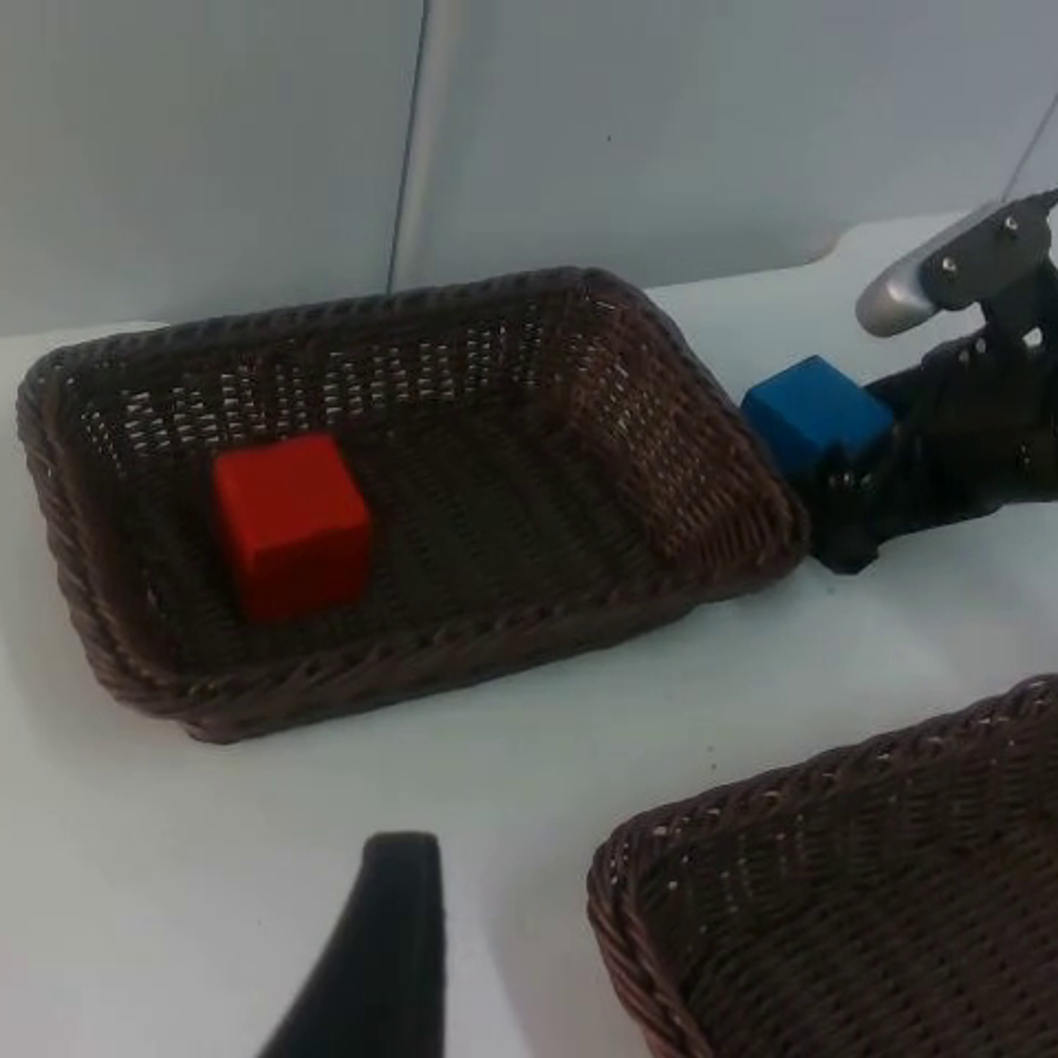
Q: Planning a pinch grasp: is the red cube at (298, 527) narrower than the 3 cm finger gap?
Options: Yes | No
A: No
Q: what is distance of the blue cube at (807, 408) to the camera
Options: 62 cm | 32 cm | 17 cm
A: 62 cm
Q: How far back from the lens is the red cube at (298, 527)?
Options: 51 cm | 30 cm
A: 51 cm
